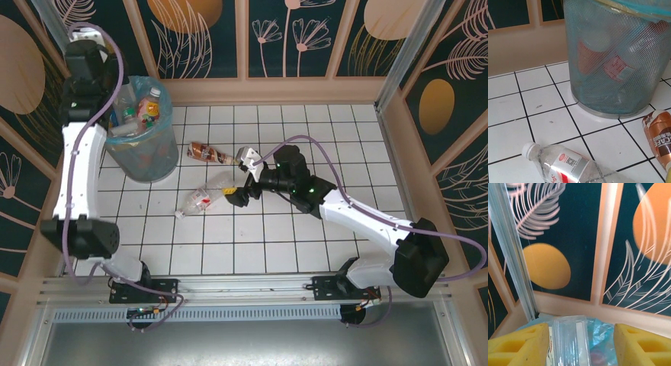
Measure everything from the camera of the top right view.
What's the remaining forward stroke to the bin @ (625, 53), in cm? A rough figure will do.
26 cm
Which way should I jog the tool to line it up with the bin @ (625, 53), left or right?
right
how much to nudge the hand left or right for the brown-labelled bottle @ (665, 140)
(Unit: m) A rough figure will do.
right 0.17 m
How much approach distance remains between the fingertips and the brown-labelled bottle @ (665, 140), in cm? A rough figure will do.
21 cm
